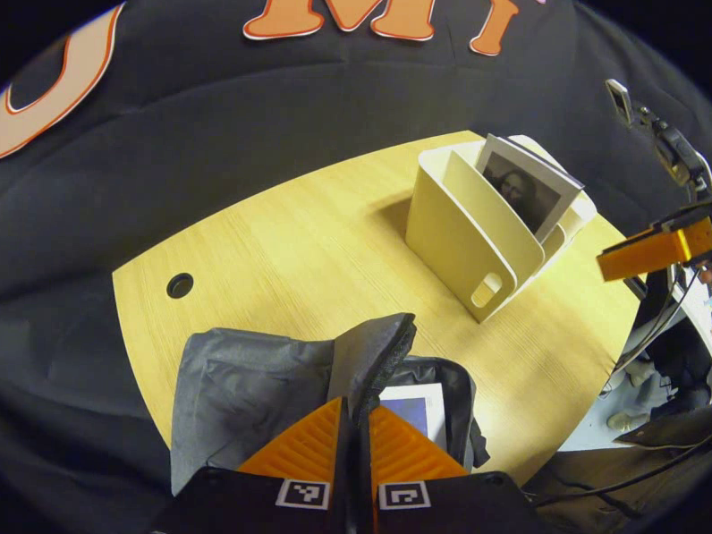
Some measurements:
please estimate depth for the counter at <298, 250>
Report lengths in cm. 51.1 cm
How far apart are the counter at <298, 250> and the schoolbag at <280, 394> in real space, point to point (cm)? 28.7 cm
how far away is point <190, 435> from the camera in this shot
Report lengths in cm. 26.4 cm
